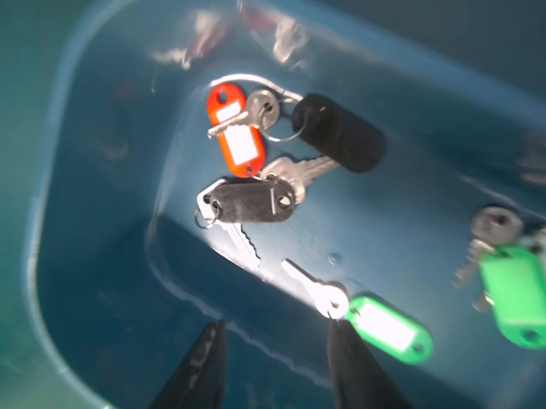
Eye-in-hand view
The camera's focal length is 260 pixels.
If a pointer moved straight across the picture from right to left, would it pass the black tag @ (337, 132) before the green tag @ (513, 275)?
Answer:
no
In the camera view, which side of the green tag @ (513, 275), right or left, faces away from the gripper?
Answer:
right
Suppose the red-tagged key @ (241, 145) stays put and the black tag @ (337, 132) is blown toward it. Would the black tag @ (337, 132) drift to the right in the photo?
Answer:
no
